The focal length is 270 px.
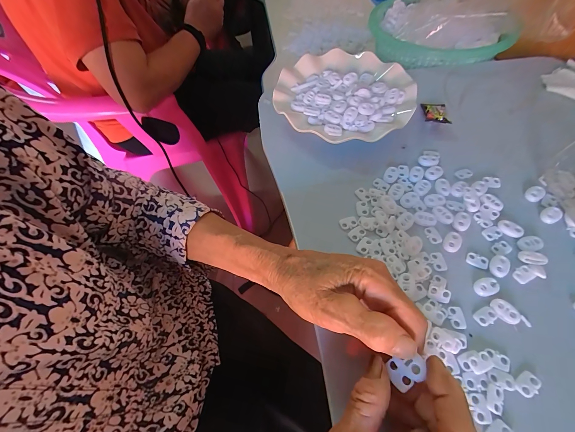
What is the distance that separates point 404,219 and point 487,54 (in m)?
0.35

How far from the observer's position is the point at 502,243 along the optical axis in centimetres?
26.1

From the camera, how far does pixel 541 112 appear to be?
356mm

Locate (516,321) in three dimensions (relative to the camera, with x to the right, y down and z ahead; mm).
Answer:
(190, 88, 222)

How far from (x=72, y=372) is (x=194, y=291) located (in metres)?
0.17

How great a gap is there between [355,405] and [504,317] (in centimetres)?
15.9

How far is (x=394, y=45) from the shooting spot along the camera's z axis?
44.3 cm

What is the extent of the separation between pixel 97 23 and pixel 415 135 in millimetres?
544

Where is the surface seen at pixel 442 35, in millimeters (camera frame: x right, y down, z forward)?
(247, -286, 424)

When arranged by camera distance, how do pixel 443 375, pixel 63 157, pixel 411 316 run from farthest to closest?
pixel 63 157 > pixel 411 316 > pixel 443 375

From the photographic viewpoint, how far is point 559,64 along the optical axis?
402 mm

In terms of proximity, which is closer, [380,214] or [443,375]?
[443,375]

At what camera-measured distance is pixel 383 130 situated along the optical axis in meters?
0.32

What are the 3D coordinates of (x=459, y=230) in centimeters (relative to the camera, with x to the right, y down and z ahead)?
(17.3, 1.5, 26.7)

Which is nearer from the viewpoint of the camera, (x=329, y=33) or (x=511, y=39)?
(x=511, y=39)

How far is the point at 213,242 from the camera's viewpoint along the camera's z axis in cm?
25.4

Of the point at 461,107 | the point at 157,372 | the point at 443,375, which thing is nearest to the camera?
the point at 443,375

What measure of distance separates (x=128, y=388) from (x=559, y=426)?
34.2cm

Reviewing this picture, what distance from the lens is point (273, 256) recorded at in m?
0.22

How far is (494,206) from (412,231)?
97 mm

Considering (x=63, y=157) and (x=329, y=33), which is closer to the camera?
(x=63, y=157)

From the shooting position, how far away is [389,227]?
27.0cm

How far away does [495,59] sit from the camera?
42.4 centimetres
